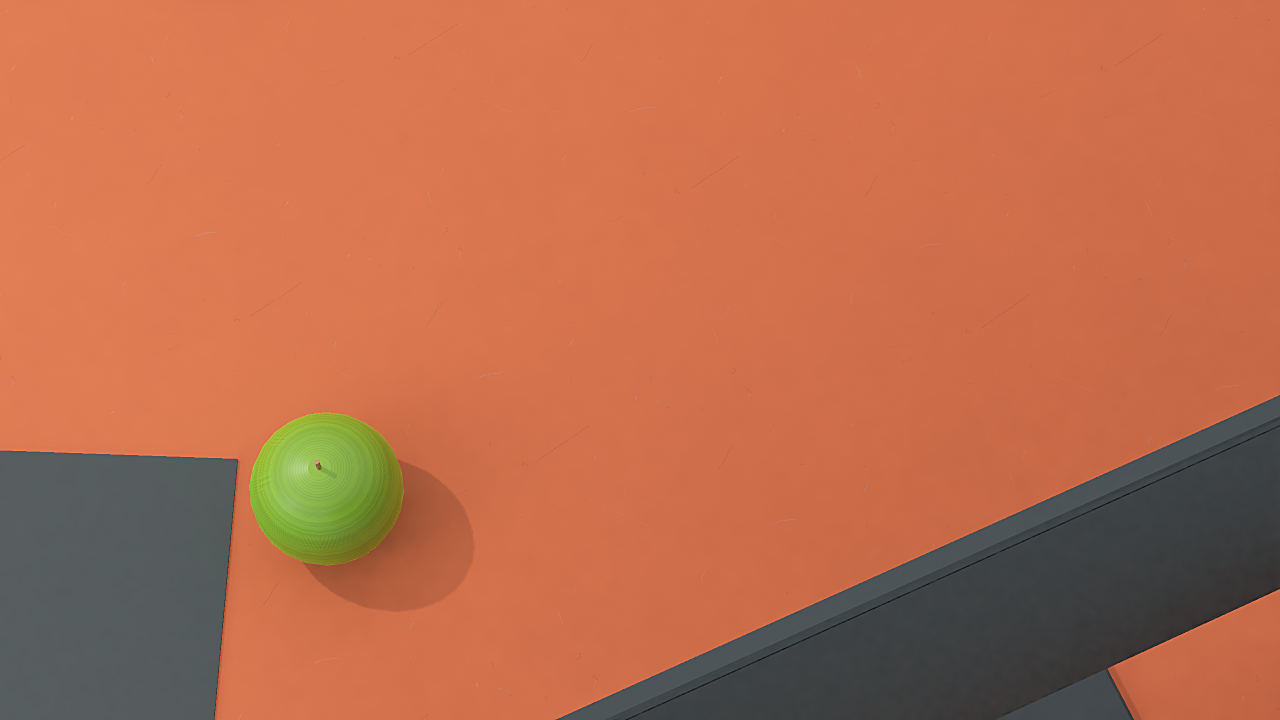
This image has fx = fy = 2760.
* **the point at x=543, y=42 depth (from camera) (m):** 1.5
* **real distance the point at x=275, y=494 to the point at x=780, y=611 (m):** 0.3
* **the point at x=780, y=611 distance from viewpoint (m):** 1.4
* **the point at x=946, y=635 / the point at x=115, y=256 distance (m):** 0.6
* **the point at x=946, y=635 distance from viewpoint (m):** 1.0
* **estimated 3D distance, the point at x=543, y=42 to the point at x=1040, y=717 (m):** 0.5
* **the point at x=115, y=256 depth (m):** 1.5
